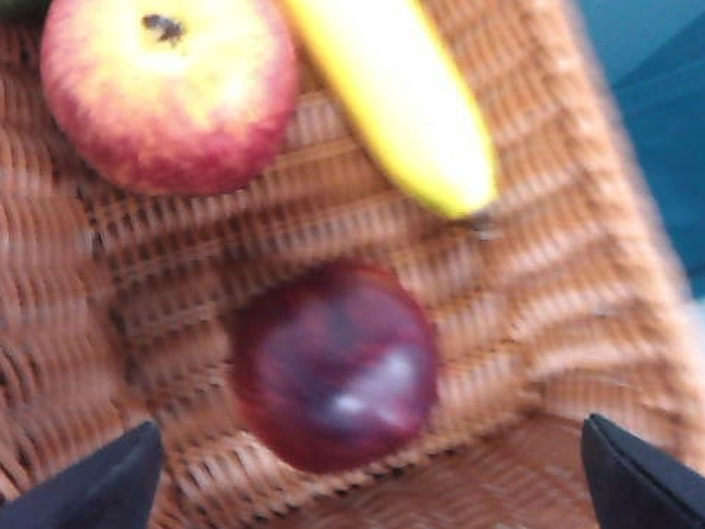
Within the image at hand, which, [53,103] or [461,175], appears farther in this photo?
[461,175]

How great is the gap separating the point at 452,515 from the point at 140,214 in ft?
0.471

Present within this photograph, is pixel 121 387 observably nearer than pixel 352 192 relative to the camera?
Yes

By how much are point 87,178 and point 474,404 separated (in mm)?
156

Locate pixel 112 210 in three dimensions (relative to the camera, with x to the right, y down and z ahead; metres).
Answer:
(-0.082, -0.019, 0.230)

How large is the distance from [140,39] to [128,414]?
0.375 ft

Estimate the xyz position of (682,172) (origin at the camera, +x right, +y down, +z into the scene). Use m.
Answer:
(0.136, -0.038, 0.270)

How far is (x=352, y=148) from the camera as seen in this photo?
0.246 meters

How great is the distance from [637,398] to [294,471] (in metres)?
0.113

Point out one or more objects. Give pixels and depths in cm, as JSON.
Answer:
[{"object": "plum", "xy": [333, 366], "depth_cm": 17.0}, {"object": "banana", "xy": [372, 60], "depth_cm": 21.0}, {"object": "basket", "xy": [583, 278], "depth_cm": 21.0}, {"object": "apple", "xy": [167, 66], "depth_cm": 17.2}]

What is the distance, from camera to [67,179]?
0.734 feet

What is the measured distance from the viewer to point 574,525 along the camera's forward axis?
181 mm

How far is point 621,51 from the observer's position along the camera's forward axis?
276 mm

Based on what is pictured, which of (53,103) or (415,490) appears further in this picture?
(415,490)

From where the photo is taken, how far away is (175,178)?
0.186 m

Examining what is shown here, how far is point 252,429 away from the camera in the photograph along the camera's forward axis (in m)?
0.188

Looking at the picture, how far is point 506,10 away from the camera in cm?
21.6

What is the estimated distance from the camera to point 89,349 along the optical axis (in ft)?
0.680
